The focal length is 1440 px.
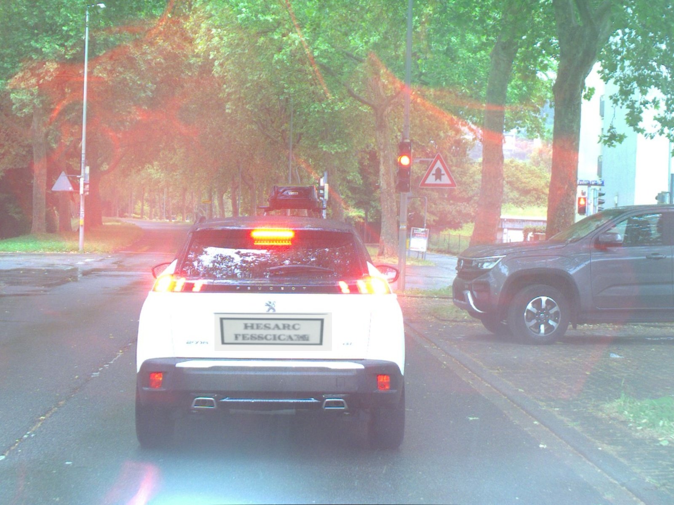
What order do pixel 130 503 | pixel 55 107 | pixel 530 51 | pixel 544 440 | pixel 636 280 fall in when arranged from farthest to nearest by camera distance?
1. pixel 55 107
2. pixel 530 51
3. pixel 636 280
4. pixel 544 440
5. pixel 130 503

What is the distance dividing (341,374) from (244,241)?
102 cm

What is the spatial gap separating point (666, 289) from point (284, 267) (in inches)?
407

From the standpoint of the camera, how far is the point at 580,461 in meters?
9.40

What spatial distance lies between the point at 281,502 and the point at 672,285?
34.8ft

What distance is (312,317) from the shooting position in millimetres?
8915

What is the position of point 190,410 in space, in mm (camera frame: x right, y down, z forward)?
(-910, 977, 8943)

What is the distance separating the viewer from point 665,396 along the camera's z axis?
12932mm

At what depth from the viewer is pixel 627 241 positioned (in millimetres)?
18170

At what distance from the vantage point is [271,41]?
1908 inches

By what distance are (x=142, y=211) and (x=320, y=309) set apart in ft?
4.17

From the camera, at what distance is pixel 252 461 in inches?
349

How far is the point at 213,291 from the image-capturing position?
9.08 metres

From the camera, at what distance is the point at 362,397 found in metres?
8.96

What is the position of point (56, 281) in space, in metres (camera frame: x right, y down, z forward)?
(-1.72, 0.18, 8.86)

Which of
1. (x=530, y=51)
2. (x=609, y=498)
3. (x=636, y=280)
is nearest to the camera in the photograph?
(x=609, y=498)

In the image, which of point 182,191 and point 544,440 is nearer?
point 182,191

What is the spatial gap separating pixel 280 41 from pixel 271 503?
4100 centimetres

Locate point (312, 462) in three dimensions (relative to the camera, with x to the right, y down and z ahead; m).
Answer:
(-0.15, 1.29, 8.94)

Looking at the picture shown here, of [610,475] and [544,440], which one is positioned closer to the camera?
[610,475]

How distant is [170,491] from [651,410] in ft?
14.4

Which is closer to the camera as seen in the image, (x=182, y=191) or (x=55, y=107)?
(x=182, y=191)

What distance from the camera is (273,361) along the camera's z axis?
8902mm
